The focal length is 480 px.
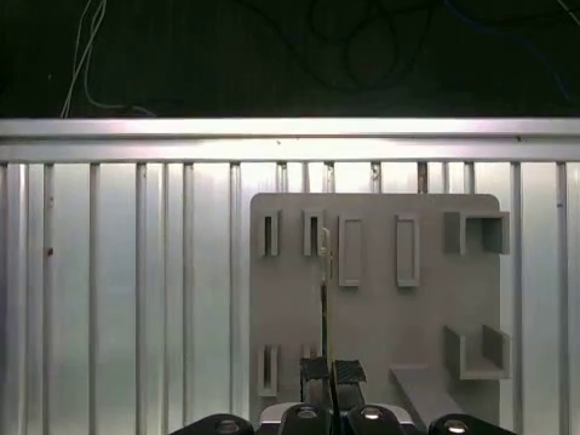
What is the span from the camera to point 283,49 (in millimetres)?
1223

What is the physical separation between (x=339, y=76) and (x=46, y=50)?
76.6cm

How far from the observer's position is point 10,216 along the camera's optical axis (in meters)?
0.409

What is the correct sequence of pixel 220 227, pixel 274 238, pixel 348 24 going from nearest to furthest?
1. pixel 274 238
2. pixel 220 227
3. pixel 348 24

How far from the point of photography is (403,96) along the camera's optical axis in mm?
1224

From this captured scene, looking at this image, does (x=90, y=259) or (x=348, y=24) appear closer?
(x=90, y=259)

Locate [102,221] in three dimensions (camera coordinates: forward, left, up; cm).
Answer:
(41.0, 15.9, -0.3)

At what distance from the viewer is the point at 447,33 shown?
3.997ft

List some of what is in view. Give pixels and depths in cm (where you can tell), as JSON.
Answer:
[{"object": "ribbed metal table", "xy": [130, 299], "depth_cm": 41.0}, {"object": "ram", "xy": [326, 287]}, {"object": "grey fixture", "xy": [374, 299], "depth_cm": 39.9}]

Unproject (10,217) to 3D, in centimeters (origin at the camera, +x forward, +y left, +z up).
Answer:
(40.9, 23.8, 0.0)

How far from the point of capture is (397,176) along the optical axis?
405 mm

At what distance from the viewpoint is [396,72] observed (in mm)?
1222

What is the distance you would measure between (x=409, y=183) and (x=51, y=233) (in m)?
0.309

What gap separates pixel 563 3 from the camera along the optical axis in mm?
1215

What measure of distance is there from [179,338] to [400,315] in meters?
0.185

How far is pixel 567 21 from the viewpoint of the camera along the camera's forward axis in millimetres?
1216

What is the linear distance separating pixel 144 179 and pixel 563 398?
403mm

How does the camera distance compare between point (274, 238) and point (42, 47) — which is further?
point (42, 47)
